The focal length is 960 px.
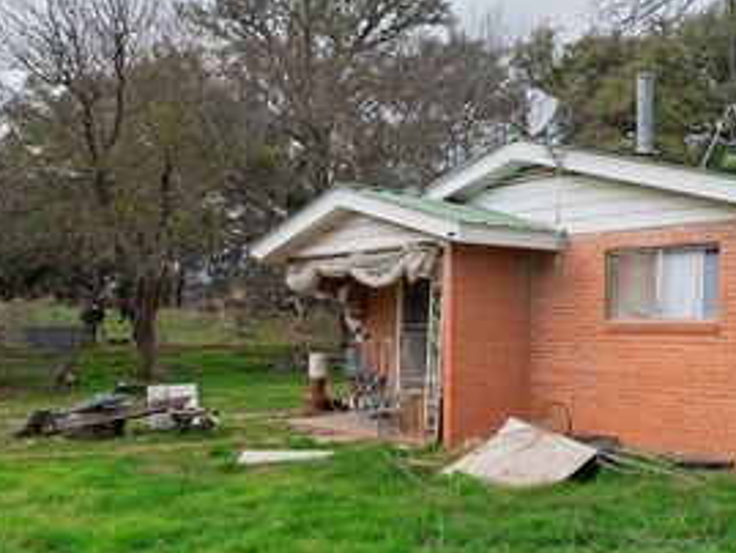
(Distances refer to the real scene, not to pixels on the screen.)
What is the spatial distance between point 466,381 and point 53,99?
15074mm

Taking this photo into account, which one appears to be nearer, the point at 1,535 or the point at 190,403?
the point at 1,535

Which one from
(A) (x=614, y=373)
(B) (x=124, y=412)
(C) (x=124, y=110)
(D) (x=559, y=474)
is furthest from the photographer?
(C) (x=124, y=110)

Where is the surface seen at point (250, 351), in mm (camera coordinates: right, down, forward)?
(-3084, 2093, 27266)

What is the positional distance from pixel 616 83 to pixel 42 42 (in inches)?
582

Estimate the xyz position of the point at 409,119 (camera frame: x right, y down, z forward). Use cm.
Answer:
(116, -410, 2545)

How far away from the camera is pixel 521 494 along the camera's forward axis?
766 cm

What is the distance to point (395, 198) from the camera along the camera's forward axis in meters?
11.8

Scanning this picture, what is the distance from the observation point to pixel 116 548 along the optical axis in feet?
20.7

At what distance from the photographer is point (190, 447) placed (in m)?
11.4

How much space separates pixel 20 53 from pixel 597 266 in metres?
15.9

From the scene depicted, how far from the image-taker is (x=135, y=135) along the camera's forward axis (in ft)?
74.3

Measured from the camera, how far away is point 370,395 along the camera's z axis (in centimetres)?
1376

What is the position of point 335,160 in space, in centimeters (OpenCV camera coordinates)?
(-72, -293, 2501)

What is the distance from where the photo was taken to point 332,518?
6.89 meters

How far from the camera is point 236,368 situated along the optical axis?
82.9ft

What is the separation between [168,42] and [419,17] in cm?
932

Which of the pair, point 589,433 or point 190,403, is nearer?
point 589,433

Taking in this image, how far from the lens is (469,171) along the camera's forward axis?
12.2 meters

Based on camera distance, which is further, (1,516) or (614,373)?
(614,373)

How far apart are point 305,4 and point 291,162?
4822mm

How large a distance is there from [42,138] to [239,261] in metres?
6.20

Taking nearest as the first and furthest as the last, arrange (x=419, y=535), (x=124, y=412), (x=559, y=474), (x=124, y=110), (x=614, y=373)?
(x=419, y=535) → (x=559, y=474) → (x=614, y=373) → (x=124, y=412) → (x=124, y=110)
